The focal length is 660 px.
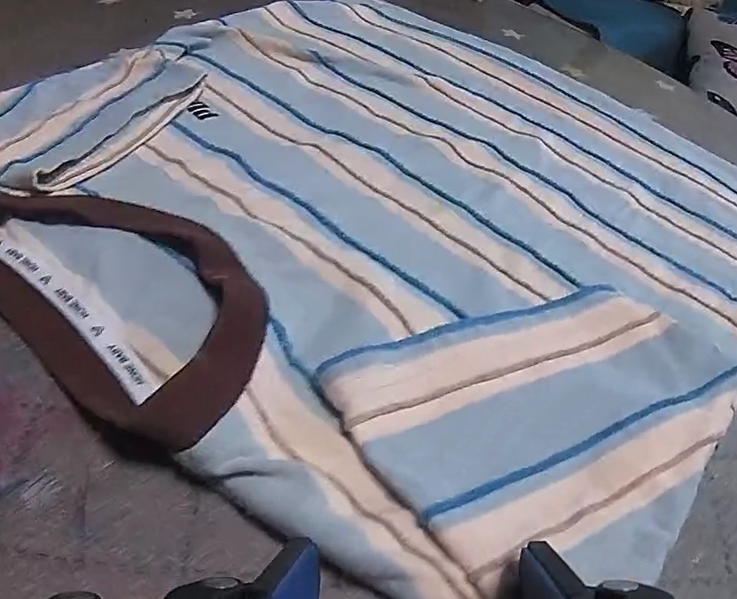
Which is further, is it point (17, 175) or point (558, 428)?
point (17, 175)

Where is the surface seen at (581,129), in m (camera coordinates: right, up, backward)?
(0.139, 0.117, -0.416)

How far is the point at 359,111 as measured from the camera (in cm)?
37.7

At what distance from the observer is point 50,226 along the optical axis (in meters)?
0.25

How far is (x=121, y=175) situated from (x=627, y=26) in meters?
1.35

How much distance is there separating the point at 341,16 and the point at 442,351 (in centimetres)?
36.6

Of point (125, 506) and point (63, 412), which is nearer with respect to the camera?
point (125, 506)

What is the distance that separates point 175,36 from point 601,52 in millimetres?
399

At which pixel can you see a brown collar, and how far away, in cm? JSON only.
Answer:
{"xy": [233, 315], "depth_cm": 22.0}

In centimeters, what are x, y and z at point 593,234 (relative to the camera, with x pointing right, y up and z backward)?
(11.1, 3.5, -31.5)

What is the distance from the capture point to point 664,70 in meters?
1.47

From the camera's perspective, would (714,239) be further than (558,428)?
Yes

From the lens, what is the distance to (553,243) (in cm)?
30.2

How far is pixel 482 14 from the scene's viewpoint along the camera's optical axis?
1.974 ft

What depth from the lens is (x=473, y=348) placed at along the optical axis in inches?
8.95

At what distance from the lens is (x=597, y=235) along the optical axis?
316 mm

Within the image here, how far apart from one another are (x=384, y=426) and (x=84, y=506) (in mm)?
92

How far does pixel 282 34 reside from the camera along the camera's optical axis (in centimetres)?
45.0
